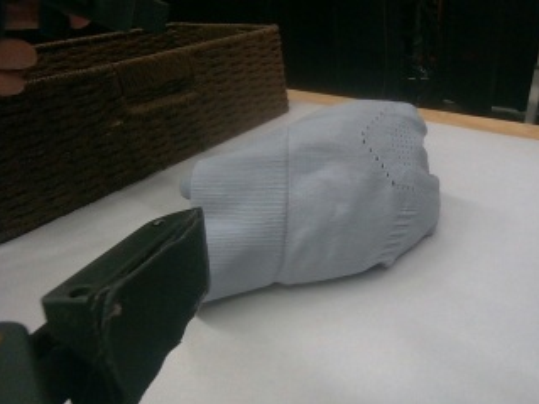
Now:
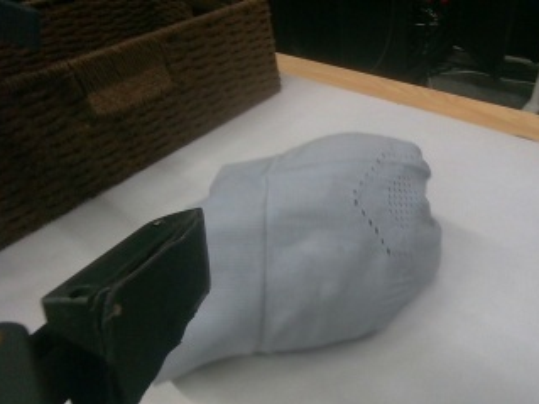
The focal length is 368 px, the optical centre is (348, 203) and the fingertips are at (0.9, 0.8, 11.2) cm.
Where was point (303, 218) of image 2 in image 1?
[319, 151]
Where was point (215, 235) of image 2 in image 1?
[244, 164]
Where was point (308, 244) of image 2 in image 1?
[324, 171]
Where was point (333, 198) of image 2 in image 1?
[344, 137]
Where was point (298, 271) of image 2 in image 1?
[315, 192]
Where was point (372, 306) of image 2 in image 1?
[380, 234]
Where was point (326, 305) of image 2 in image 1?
[340, 225]
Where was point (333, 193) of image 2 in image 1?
[345, 133]
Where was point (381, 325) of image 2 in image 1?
[387, 258]
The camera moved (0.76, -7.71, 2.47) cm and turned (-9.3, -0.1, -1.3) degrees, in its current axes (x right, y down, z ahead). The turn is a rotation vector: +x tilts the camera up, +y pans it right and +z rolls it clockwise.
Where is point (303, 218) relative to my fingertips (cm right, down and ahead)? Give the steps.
Same point in image 1: (319, 151)
Lens distortion: small
With the camera's turn undone = (319, 151) rotated by (9.3, 0.1, 1.3) degrees = (321, 87)
Shift in y = 87 − 218 = -131 px
Pixels from centre = 87 − 203 = -116 px
Depth = (focal length × move down − pixels from centre × move ahead) ÷ shift = (368 × (-7.71) − (-116) × 2.47) ÷ (-131) = (-2837.28 − (-286.52)) ÷ (-131) = -2550.76 ÷ (-131) = 19.5 cm
Right of the camera = (x − centre x) × depth ÷ focal length = (303 − 348) × 19.5 ÷ 368 = -2.4 cm
Down from the camera = (y − centre y) × depth ÷ focal length = (218 − 203) × 19.5 ÷ 368 = 0.8 cm
Offset = (right, down, depth) − fingertips = (-2.4, 0.8, 19.5) − (0.9, 0.8, 11.2) = (-3.3, 0.0, 8.3) cm
Between the fingers? no
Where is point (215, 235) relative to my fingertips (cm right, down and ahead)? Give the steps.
Same point in image 1: (244, 164)
Lens distortion: small
With the camera's turn undone = (244, 164) rotated by (9.3, 0.1, 1.3) degrees = (243, 100)
Shift in y = 100 − 235 = -135 px
Pixels from centre = 100 − 203 = -103 px
Depth = (focal length × move down − pixels from centre × move ahead) ÷ shift = (368 × (-7.71) − (-103) × 2.47) ÷ (-135) = (-2837.28 − (-254.41)) ÷ (-135) = -2582.87 ÷ (-135) = 19.1 cm
Right of the camera = (x − centre x) × depth ÷ focal length = (215 − 348) × 19.1 ÷ 368 = -6.9 cm
Down from the camera = (y − centre y) × depth ÷ focal length = (235 − 203) × 19.1 ÷ 368 = 1.7 cm
Offset = (right, down, depth) − fingertips = (-6.9, 1.7, 19.1) − (0.9, 0.8, 11.2) = (-7.8, 0.9, 7.9) cm
Between the fingers? no
